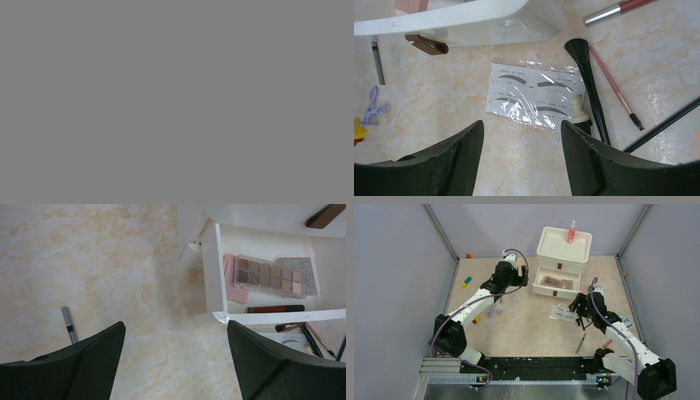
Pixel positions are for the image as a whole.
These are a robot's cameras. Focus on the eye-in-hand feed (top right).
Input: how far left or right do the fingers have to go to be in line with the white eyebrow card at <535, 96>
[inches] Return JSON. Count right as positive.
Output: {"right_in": 0.7}
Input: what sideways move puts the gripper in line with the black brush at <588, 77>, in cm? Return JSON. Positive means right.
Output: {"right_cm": 8.1}
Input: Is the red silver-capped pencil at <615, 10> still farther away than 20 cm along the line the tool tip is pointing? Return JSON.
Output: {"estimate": false}
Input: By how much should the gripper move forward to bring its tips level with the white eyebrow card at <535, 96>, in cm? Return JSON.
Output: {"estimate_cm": 9.1}
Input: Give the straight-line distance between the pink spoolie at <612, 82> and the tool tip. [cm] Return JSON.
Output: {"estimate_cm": 13.3}
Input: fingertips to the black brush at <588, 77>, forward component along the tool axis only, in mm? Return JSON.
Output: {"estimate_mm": 82}
